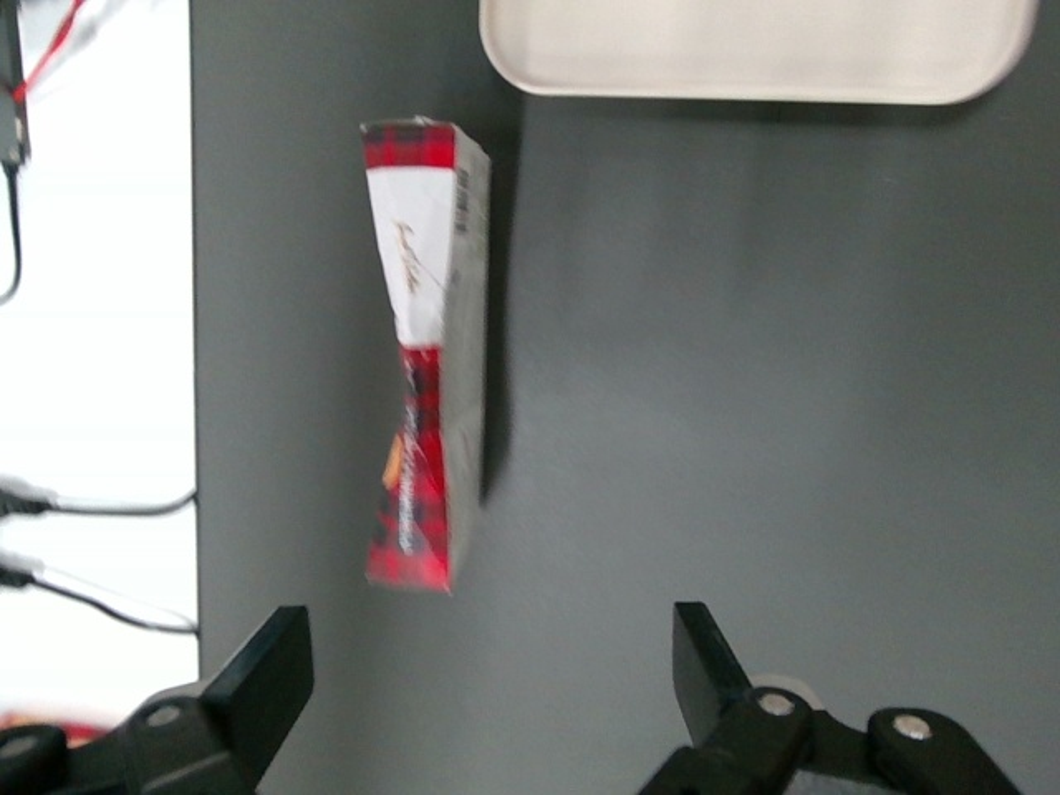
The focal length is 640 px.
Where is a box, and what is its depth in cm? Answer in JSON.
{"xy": [423, 356], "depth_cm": 27.4}
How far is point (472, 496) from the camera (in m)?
0.37
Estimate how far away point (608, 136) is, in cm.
34.2
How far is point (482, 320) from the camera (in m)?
0.36
